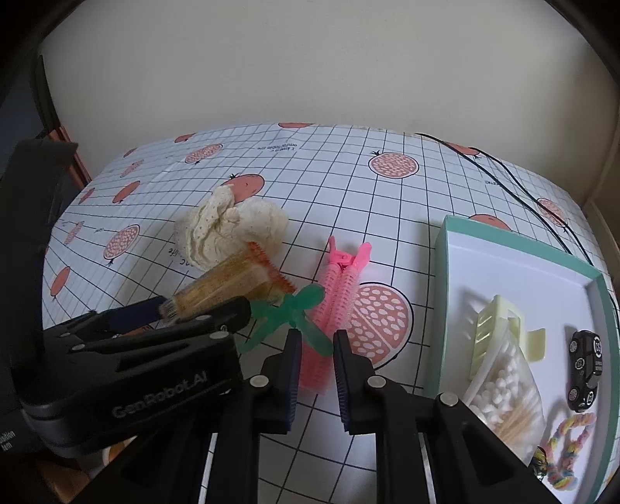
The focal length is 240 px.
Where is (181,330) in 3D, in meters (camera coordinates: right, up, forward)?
(-0.053, -0.023, 0.083)

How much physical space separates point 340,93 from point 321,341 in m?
0.412

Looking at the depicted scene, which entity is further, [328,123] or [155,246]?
[328,123]

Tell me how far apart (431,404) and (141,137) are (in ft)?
2.881

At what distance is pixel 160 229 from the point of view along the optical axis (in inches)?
9.62

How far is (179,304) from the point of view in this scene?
14.6 cm

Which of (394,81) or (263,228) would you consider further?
(394,81)

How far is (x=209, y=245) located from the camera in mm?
182

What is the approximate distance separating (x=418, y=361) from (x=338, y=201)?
0.545ft

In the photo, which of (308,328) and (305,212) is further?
(305,212)

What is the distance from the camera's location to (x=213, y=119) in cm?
43.2

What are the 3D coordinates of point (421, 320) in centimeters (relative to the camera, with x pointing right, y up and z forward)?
(7.5, -3.3, 15.4)

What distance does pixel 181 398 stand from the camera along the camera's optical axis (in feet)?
0.200

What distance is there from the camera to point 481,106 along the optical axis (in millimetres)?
250

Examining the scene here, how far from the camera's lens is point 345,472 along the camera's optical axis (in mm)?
103

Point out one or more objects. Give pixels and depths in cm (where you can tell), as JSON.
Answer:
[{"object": "snack packet", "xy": [229, 283], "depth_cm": 15.3}, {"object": "black toy car", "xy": [585, 368]}, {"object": "rainbow bracelet", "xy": [570, 450]}, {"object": "teal-rimmed white tray", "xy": [446, 271], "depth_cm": 13.9}, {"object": "pink hair clip", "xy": [337, 306], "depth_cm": 14.4}]

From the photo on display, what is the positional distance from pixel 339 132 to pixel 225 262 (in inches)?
11.71

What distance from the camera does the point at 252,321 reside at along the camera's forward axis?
166 mm
